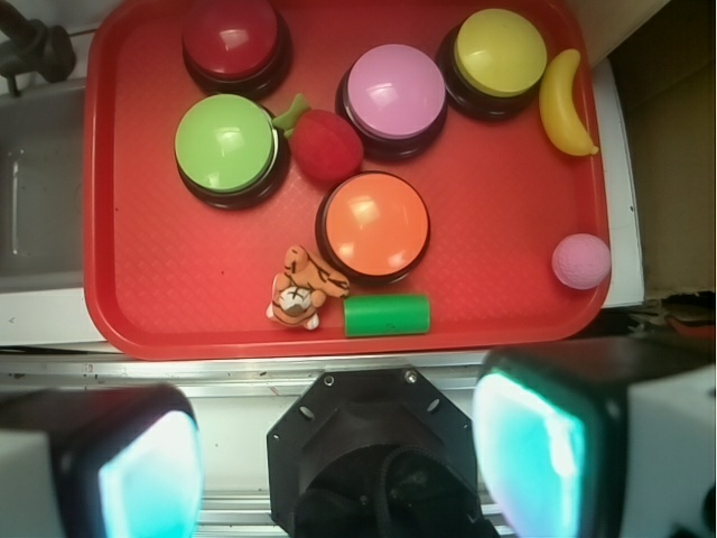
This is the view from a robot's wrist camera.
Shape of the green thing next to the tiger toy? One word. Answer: Cylinder
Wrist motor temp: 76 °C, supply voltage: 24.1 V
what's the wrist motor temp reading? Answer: 76 °C
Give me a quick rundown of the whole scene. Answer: A red tray holds five round push buttons in different colours, along with a toy banana, a red toy fruit, a small tiger figure, a green cylinder and a pink ball. Below it are metal rails and a black mount, with two dark gripper fingers glowing cyan at the bottom corners. A grey bin sits off to the left.
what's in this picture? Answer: A robot's wrist view of a red tray with colourful push buttons and a few small toys on it.
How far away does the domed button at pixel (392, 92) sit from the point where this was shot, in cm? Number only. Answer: 26.9
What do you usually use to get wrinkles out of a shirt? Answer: An iron
